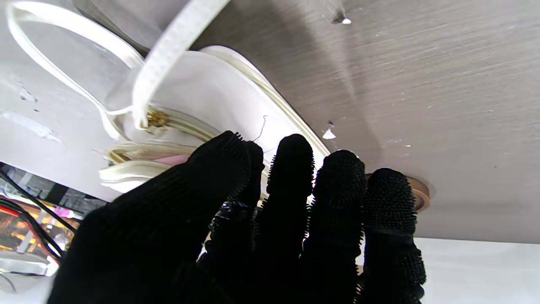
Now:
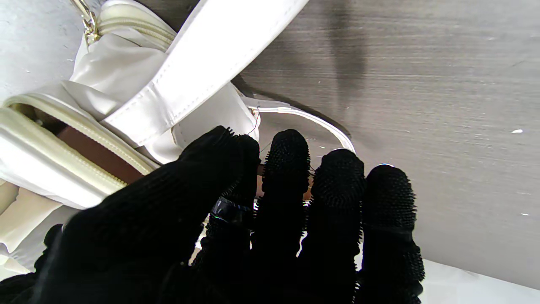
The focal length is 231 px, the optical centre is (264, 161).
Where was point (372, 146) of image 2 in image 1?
[463, 131]
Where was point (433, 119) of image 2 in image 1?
[519, 92]
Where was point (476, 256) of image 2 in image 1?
out of view
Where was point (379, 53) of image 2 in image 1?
[458, 56]
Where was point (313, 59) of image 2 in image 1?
[401, 75]
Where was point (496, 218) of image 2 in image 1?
out of view
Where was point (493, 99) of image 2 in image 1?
out of view
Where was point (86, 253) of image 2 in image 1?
on the gripper
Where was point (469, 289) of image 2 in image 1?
out of view
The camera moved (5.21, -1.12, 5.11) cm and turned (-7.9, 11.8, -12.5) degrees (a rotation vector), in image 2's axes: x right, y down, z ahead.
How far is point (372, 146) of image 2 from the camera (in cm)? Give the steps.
Match in image 1: (463, 131)
Lens distortion: small
With the camera's turn undone = (463, 131) rotated by (7.9, -11.8, 12.5) degrees = (399, 139)
Parallax in x = 399 − 372 = 27 px
Pixels from centre = 399 − 264 = 135 px
Depth = (focal length × move right − pixels from centre × move ahead) ÷ parallax = (231 × 5.21 − 135 × 5.11) ÷ 27 = (1203.51 − 689.85) ÷ 27 = 513.66 ÷ 27 = 19.0 cm
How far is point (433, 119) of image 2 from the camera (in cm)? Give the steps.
Match in image 1: (519, 92)
Lens distortion: too large to triangulate
Depth by eye ≈ 13.8 cm
